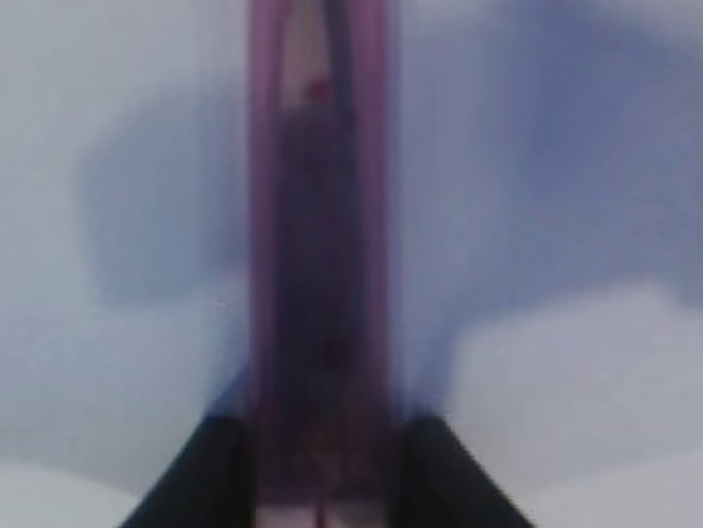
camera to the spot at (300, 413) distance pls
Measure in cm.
about 11.4 cm
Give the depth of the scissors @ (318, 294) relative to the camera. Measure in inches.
about 4.2 in
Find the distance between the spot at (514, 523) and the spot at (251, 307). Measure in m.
about 0.039 m
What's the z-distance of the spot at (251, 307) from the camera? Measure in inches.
about 4.2 in
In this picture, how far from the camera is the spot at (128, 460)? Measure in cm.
about 11.9 cm
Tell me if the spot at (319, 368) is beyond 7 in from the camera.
no
